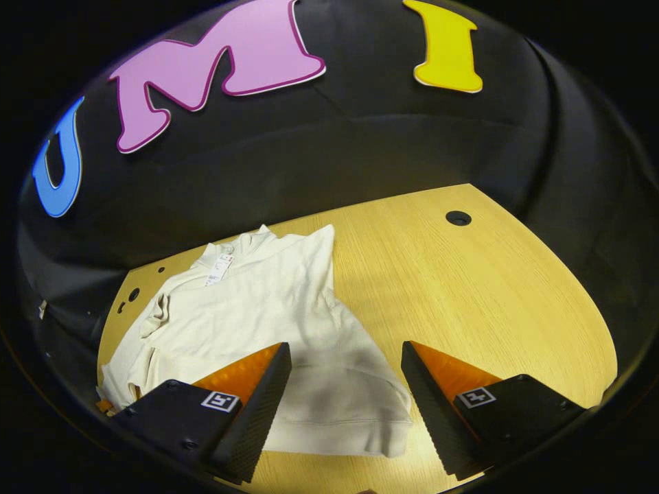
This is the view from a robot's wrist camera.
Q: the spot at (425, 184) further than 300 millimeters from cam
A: yes
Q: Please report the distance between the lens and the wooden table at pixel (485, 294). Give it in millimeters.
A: approx. 256 millimeters
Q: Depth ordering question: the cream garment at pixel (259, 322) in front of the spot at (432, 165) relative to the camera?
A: yes
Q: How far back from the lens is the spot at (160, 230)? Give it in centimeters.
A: approx. 41.8 centimeters
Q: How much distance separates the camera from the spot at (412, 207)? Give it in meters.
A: approx. 0.452 meters
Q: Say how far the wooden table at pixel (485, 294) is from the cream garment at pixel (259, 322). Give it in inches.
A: approx. 13.0 inches
